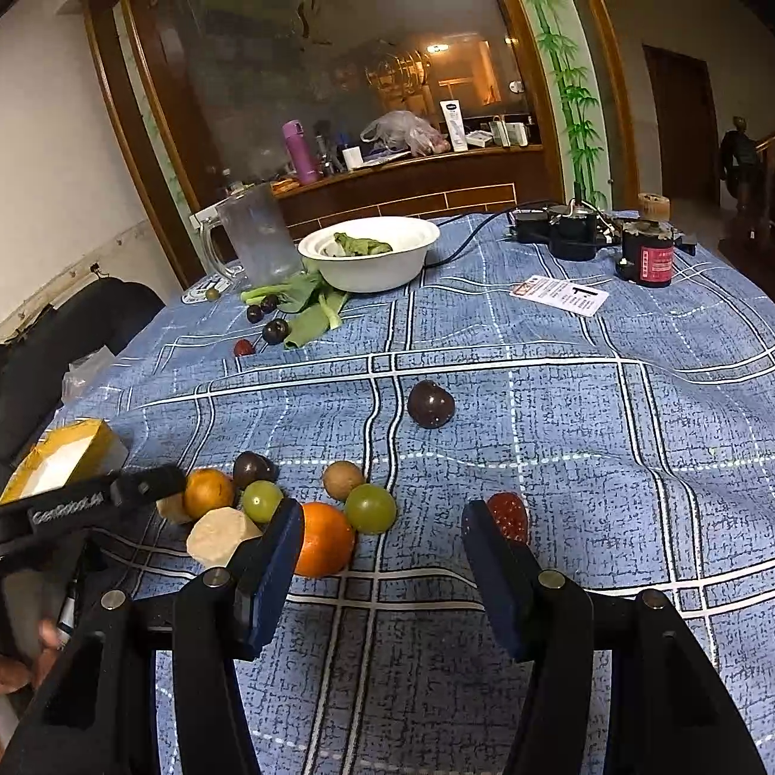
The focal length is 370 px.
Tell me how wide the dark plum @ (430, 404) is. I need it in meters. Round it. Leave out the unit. 0.03
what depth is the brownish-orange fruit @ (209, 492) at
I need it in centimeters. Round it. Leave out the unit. 19
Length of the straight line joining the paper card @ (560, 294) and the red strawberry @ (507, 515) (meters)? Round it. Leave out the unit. 0.24
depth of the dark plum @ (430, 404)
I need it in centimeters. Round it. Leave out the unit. 21
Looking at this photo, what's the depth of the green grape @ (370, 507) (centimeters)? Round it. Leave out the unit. 16
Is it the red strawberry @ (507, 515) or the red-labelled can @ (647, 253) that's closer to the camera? red strawberry
